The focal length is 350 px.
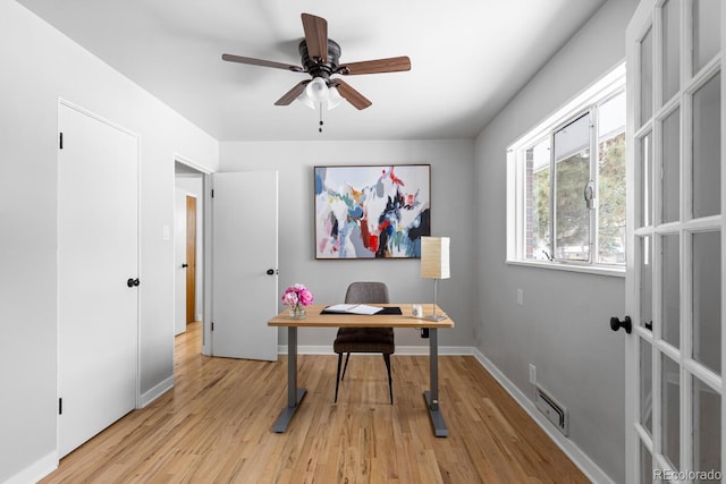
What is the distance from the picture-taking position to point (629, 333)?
1285 mm

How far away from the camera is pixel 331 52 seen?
203 cm

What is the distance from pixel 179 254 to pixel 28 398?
3387 mm

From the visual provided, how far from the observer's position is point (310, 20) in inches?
60.7

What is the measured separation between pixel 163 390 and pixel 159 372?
6.8 inches

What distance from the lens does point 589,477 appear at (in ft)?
5.88

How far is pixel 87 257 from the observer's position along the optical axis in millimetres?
2178

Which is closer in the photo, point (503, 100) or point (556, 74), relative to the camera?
point (556, 74)

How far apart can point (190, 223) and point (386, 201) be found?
3.38 meters

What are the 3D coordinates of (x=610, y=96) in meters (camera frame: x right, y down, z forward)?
(1.34, -0.79, 1.88)

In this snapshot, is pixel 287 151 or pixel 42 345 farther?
pixel 287 151

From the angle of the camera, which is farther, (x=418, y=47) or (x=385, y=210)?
(x=385, y=210)

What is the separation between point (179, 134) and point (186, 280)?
280 cm

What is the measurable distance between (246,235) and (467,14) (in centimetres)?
286

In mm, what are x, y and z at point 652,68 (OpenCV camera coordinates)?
(928, -556, 1110)

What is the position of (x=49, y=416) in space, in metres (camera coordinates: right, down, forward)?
(-1.71, 0.95, 1.89)

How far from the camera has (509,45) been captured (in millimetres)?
2080

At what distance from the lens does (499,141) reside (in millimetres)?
3184

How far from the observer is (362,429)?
2.29 metres

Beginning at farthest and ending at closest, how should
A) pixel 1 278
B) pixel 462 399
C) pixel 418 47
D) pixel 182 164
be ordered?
pixel 182 164, pixel 462 399, pixel 418 47, pixel 1 278

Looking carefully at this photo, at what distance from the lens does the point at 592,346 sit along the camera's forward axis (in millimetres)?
1810

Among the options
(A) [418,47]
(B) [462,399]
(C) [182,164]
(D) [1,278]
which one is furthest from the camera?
(C) [182,164]

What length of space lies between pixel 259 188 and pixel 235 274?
0.96 metres
